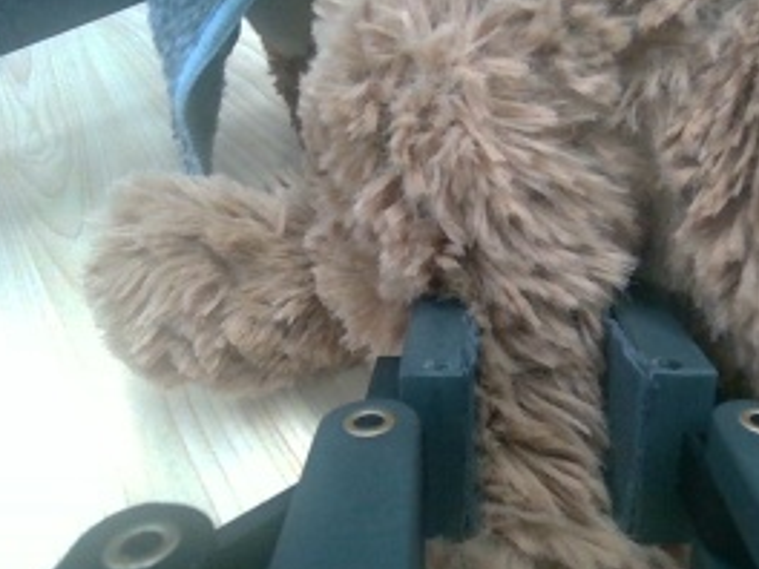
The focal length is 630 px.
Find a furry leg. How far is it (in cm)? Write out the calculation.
Location: (211, 317)
Edge pixels: (222, 179), (222, 386)
Apparent size = 386 - 179 = 207 px
True size: about 5.1 cm
Depth = focal length * true size / apparent size = 630 * 5.1 / 207 = 15.5 cm
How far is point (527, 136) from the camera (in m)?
0.084
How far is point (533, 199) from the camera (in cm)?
8.5
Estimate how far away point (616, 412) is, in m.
0.083
